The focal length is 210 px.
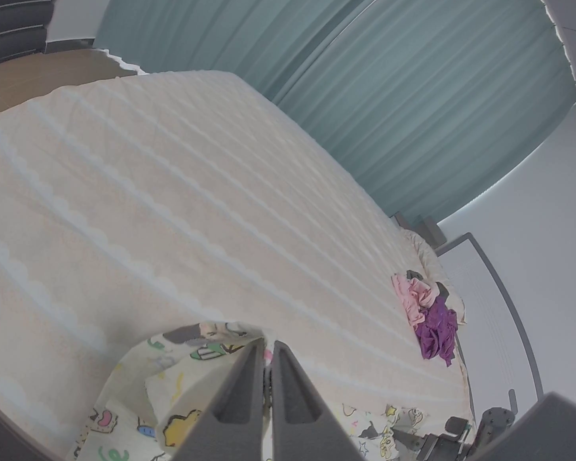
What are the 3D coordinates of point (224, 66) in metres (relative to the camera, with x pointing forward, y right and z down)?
(1.120, -0.396, -1.110)

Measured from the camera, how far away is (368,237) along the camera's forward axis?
0.724 metres

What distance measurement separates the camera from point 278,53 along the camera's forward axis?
3.483 ft

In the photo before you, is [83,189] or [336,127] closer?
[83,189]

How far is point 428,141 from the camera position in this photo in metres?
1.307

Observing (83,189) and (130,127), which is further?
(130,127)

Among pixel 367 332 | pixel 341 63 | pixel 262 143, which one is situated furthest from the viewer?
pixel 341 63

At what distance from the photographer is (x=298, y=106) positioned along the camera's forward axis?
126.4 centimetres

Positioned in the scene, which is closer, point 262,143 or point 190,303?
point 190,303

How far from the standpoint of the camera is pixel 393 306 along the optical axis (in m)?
0.556

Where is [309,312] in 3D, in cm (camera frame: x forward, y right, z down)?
(30.3, 3.5, 12.5)

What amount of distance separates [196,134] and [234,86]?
1.905 ft

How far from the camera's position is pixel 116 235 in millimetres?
166

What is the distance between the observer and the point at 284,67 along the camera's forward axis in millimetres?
1115

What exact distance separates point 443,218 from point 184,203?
7.179 feet

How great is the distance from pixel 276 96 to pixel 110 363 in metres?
1.488

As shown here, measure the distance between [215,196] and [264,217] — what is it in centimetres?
9.4

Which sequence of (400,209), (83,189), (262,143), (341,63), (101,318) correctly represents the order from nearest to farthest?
(101,318) → (83,189) → (262,143) → (341,63) → (400,209)

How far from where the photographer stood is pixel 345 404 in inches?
9.24

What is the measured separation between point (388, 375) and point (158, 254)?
0.474 m

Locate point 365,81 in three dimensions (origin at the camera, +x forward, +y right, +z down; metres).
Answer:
(1.126, 0.515, -0.951)

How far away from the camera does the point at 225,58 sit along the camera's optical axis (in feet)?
3.564

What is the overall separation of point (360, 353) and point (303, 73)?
144.7 centimetres
